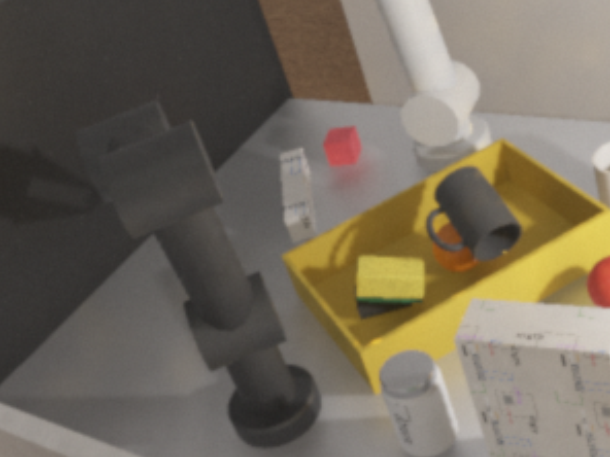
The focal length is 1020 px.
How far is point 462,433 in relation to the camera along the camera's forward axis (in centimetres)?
119.1

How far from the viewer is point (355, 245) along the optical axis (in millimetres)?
1488

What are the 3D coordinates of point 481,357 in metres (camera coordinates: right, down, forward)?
(0.176, 0.128, 1.010)

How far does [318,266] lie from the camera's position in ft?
4.849

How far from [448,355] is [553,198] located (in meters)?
0.302

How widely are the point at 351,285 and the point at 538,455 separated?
1.509 feet

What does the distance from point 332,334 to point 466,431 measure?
0.251 metres

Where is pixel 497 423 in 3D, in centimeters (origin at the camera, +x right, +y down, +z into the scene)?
(20.3, 20.5, 106.7)

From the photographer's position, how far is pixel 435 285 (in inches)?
55.47

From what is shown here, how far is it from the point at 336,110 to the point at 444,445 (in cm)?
87.0

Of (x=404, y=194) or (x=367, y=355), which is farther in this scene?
(x=404, y=194)

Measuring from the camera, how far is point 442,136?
1.586m

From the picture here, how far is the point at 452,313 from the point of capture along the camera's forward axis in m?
1.273

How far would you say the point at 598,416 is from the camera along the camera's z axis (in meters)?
0.994

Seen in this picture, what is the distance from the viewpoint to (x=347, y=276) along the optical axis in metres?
1.484
